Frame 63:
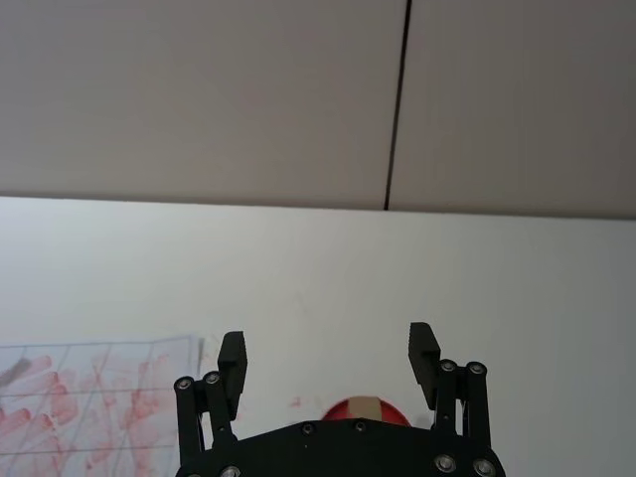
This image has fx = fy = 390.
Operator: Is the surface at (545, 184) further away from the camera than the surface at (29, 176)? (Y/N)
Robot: N.
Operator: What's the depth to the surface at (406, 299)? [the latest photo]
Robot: Depth: 33.3 cm.
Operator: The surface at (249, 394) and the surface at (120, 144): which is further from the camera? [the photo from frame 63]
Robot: the surface at (120, 144)
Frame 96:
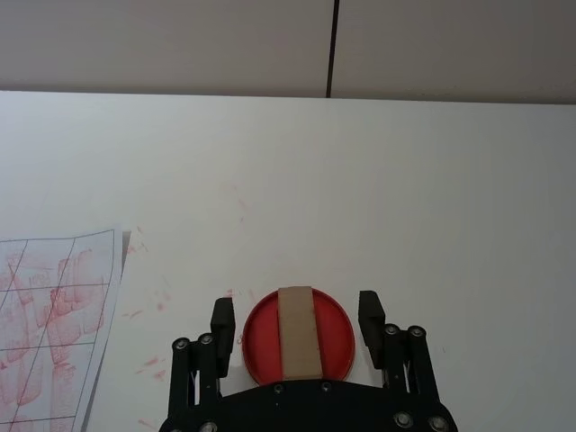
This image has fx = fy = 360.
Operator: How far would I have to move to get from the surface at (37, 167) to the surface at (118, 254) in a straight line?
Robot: My estimate is 11.8 cm.
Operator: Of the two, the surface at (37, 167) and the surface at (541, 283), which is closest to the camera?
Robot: I'd say the surface at (541, 283).
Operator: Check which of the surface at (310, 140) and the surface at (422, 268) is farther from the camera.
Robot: The surface at (310, 140) lies farther out.
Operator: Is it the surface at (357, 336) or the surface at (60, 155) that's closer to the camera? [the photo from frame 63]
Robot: The surface at (357, 336) is closer.
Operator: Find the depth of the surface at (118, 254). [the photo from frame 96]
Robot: That's 25.6 cm.
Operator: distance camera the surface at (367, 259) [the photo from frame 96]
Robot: 25.5 cm or so.
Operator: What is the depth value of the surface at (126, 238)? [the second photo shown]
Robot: It's about 26.3 cm away.
